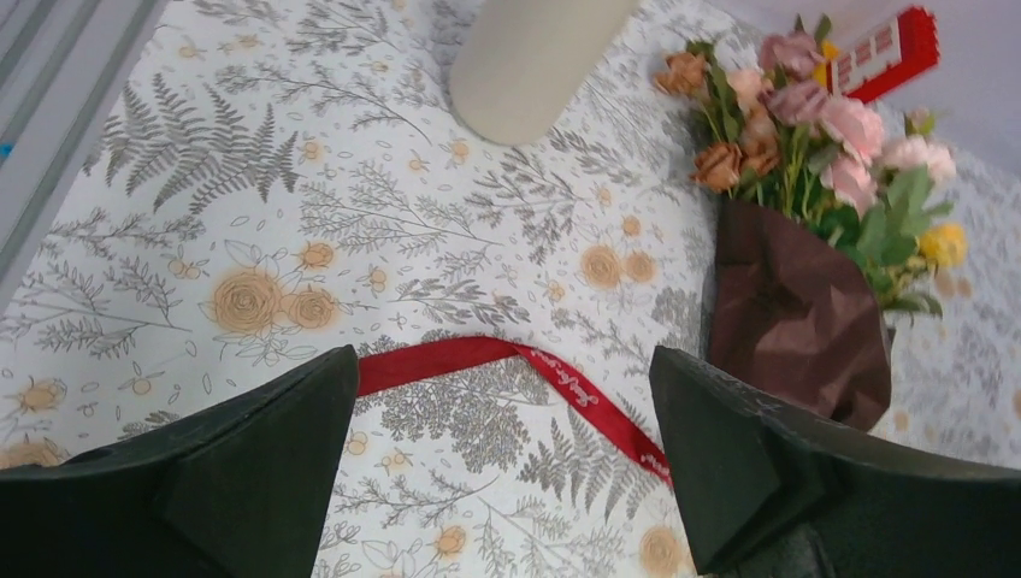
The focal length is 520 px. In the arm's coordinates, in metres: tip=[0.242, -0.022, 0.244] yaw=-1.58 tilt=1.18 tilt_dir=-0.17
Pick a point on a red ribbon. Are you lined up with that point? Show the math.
Red ribbon: pixel (395, 367)
Where the gripper would land if lowered straight down: (384, 406)
Error right in the picture: about 0.006 m
Error up in the picture: about 0.027 m
Picture right, in the arm's axes = (cos(yaw), sin(yaw)) = (cos(-1.58), sin(-1.58)) = (-0.009, -1.000)
Picture up, in the arm's axes = (-sin(yaw), cos(yaw)) = (1.000, -0.009)
Move = error right * picture right + error up * picture up = 0.006 * (-0.009, -1.000) + 0.027 * (1.000, -0.009) = (0.027, -0.006) m
Goal = tip + move = (0.242, -0.022) + (0.027, -0.006) = (0.269, -0.028) m
Length of the move = sqrt(0.027^2 + (-0.006)^2) = 0.028 m
Lined up (within 0.02 m)? 0.028 >= 0.02, so no
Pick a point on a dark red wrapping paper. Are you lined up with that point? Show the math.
Dark red wrapping paper: pixel (798, 340)
Where the gripper would land if lowered straight down: (384, 406)
Error right in the picture: about 0.325 m
Error up in the picture: about 0.060 m
Picture right, in the arm's axes = (cos(yaw), sin(yaw)) = (cos(-1.58), sin(-1.58)) = (-0.009, -1.000)
Picture up, in the arm's axes = (-sin(yaw), cos(yaw)) = (1.000, -0.009)
Move = error right * picture right + error up * picture up = 0.325 * (-0.009, -1.000) + 0.060 * (1.000, -0.009) = (0.057, -0.326) m
Goal = tip + move = (0.242, -0.022) + (0.057, -0.326) = (0.299, -0.348) m
Length of the move = sqrt(0.057^2 + (-0.326)^2) = 0.331 m
Lined up (within 0.02 m)? 0.331 >= 0.02, so no
